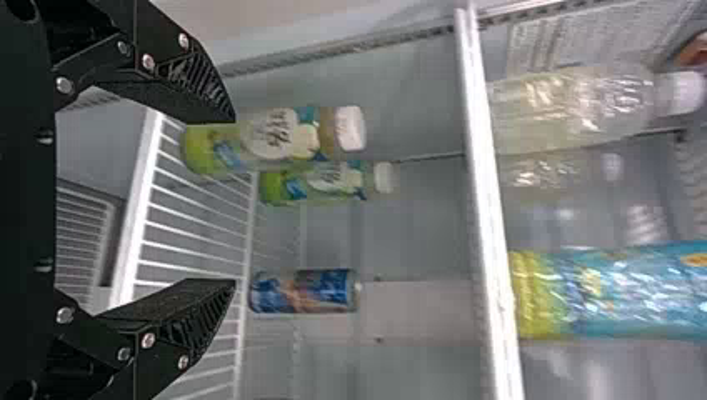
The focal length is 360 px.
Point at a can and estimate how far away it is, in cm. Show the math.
Location: (305, 290)
Edge pixels: (249, 290), (359, 290)
Size in pixels = 359 - 249 = 110 px
Actual size ≈ 13.5 cm
Distance from the camera = focal length · actual size / size in pixels = 360 · 13.5 / 110 = 44.2 cm
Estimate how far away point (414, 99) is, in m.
0.420
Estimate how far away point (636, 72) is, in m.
0.254
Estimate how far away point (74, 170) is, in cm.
60.1
